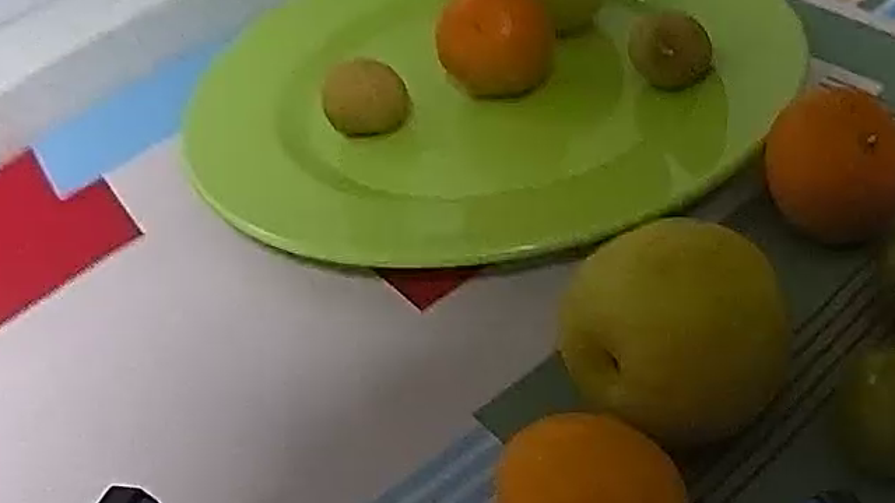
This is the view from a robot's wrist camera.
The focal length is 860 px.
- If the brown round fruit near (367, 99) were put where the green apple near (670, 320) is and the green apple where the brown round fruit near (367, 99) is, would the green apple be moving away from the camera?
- yes
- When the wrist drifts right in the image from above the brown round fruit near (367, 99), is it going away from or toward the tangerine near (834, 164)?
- toward
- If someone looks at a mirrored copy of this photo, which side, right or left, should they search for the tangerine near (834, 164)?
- left
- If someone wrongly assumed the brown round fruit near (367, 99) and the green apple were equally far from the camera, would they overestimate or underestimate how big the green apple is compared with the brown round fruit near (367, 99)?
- overestimate
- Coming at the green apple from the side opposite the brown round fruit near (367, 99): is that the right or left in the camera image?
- right
